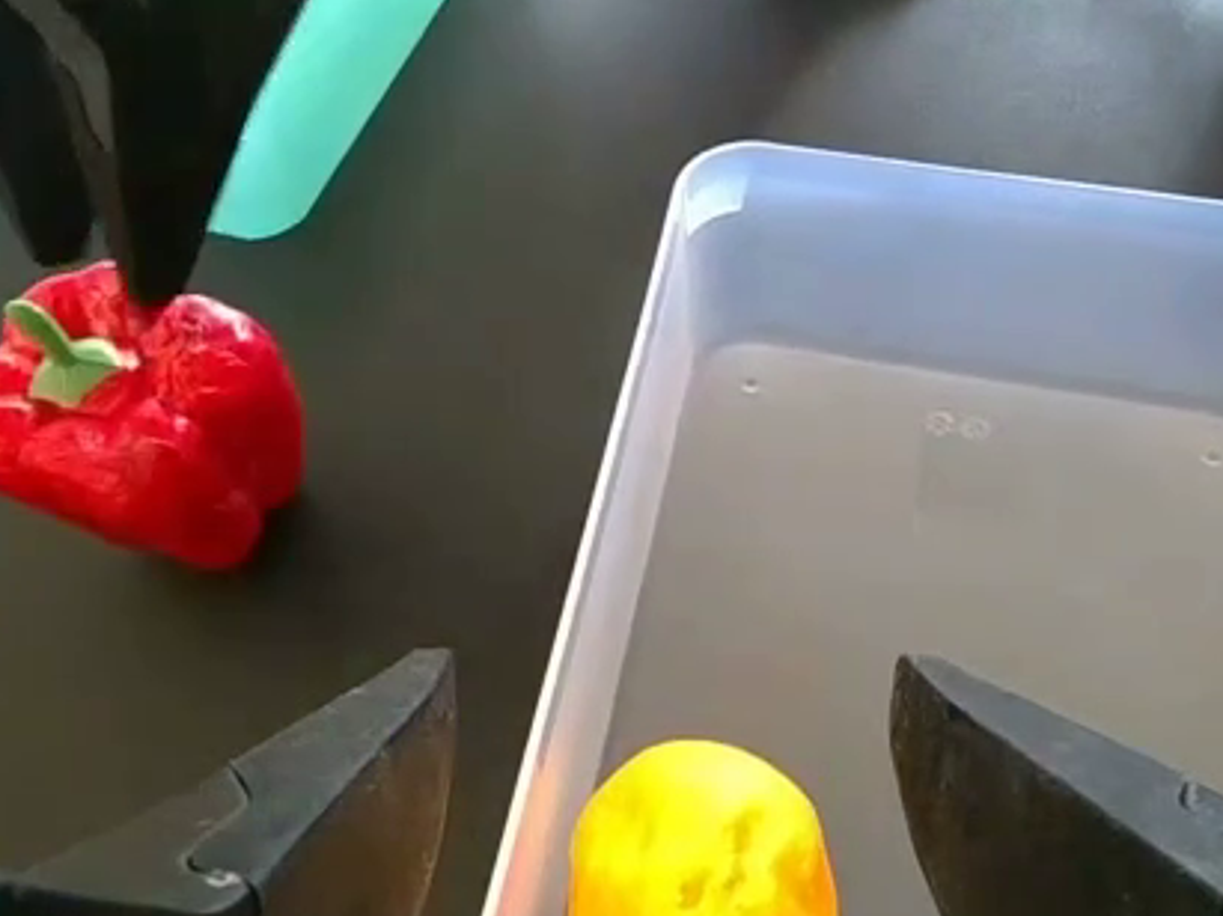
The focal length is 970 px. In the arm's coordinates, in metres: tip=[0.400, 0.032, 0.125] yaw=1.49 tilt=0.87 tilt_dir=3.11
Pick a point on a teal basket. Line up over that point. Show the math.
Teal basket: pixel (358, 31)
Going straight down, the gripper lands at: (671, 850)
Error right in the image ≈ -0.096 m
Error up in the image ≈ 0.271 m
Image right, in the arm's axes = (cos(yaw), sin(yaw)) = (cos(1.49), sin(1.49)) = (0.081, 0.997)
Image up, in the arm's axes = (-sin(yaw), cos(yaw)) = (-0.997, 0.081)
Move = error right × image right + error up × image up = -0.096 × (0.081, 0.997) + 0.271 × (-0.997, 0.081) = (-0.278, -0.074) m
Target = tip + move = (0.400, 0.032) + (-0.278, -0.074) = (0.122, -0.042) m
Length of the move = √((-0.278)² + (-0.074)²) = 0.288 m
Lined up already (within 0.02 m)? 0.288 ≥ 0.02, so no
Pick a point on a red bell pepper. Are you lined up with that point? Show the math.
Red bell pepper: pixel (126, 426)
Going straight down, the gripper lands at: (671, 850)
Error right in the image ≈ -0.119 m
Error up in the image ≈ 0.089 m
Image right, in the arm's axes = (cos(yaw), sin(yaw)) = (cos(1.49), sin(1.49)) = (0.081, 0.997)
Image up, in the arm's axes = (-sin(yaw), cos(yaw)) = (-0.997, 0.081)
Move = error right × image right + error up × image up = -0.119 × (0.081, 0.997) + 0.089 × (-0.997, 0.081) = (-0.098, -0.111) m
Target = tip + move = (0.400, 0.032) + (-0.098, -0.111) = (0.302, -0.079) m
Length of the move = √((-0.098)² + (-0.111)²) = 0.148 m
Lined up (within 0.02 m)? 0.148 ≥ 0.02, so no
